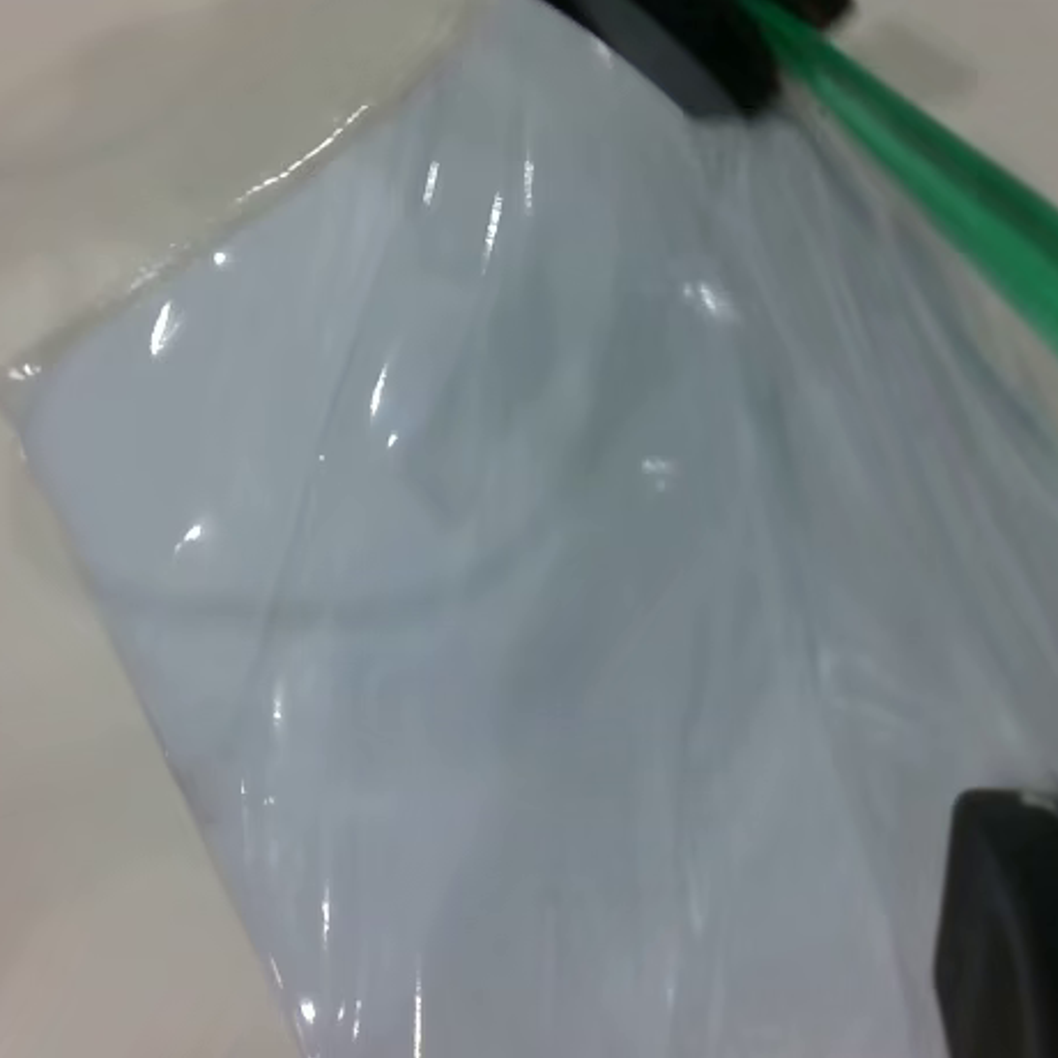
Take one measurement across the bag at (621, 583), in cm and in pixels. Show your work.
Real size ≈ 19.0 cm
Opposite edges: (182, 789), (1027, 394)
Size in pixels = √((1027 − 182)² + (789 − 394)²) = 933 px
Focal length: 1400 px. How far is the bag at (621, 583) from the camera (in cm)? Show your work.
Depth = focal length × real size / size in pixels = 1400 × 19.0 / 933 = 28.5 cm
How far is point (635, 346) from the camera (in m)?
0.296
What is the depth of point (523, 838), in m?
0.270
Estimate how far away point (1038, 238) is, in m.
0.276
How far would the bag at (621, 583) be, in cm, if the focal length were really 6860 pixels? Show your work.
Depth = focal length × real size / size in pixels = 6860 × 19.0 / 933 = 139.7 cm
